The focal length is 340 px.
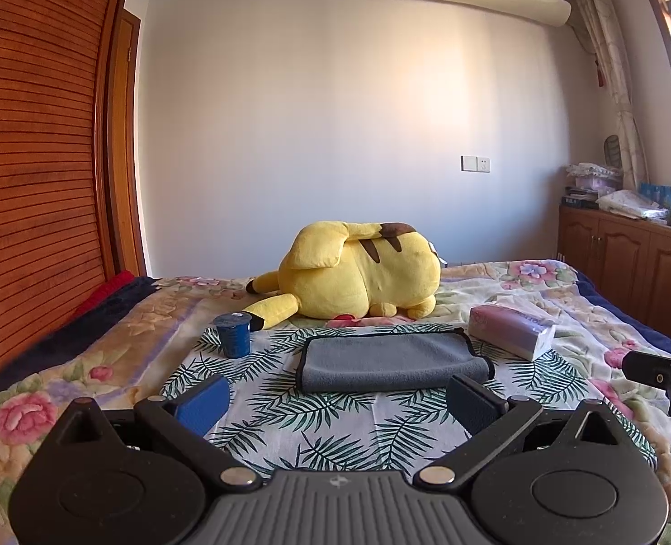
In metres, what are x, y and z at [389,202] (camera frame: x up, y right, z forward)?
(0.376, 0.284, 1.765)

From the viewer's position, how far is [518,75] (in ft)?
5.029

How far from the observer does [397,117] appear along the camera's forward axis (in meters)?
1.646

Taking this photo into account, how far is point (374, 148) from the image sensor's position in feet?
5.557

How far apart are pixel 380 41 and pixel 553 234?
1517 mm

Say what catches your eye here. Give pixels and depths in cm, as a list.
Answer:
- yellow plush toy (355, 271): 77.1 cm
- tissue pack (511, 332): 53.5 cm
- blue cup (233, 334): 55.3 cm
- leaf-print cloth (337, 429): 38.0 cm

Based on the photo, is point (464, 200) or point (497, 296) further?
point (464, 200)

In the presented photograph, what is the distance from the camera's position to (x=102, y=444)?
5.8 centimetres

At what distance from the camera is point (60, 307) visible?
1.989ft

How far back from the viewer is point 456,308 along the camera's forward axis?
81.0cm

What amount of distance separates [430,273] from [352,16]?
162.2 cm

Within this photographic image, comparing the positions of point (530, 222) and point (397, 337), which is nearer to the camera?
point (397, 337)

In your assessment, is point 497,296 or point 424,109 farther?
point 424,109

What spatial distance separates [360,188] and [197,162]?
0.920 metres

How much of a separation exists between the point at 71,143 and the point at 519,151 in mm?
2053

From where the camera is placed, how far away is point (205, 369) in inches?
20.57

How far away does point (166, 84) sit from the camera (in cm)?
158.0

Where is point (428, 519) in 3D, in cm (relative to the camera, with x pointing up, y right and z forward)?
(-4.2, 1.6, 4.4)
